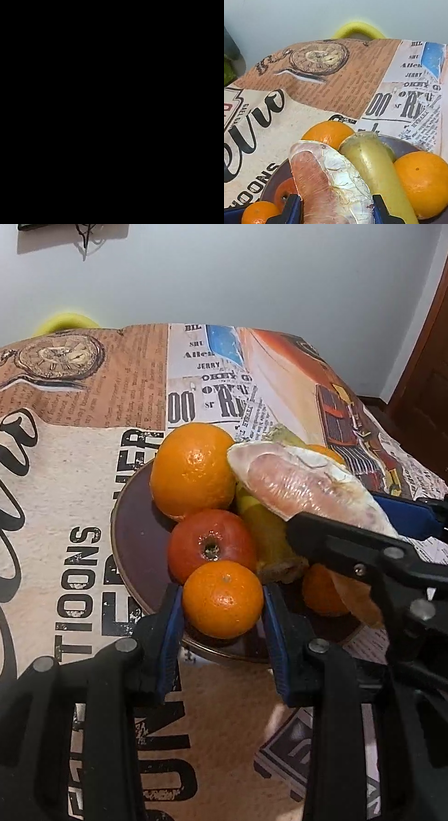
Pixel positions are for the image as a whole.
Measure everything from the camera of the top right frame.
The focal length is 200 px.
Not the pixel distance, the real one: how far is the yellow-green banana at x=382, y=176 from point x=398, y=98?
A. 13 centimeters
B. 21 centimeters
B

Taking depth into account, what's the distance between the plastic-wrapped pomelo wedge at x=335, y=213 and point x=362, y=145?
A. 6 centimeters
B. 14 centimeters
A

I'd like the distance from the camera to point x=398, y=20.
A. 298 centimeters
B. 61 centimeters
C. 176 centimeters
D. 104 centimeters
D

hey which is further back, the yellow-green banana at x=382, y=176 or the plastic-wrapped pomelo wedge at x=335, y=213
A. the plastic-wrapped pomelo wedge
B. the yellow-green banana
B

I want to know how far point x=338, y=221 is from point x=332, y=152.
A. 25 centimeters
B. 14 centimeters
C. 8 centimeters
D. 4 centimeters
D

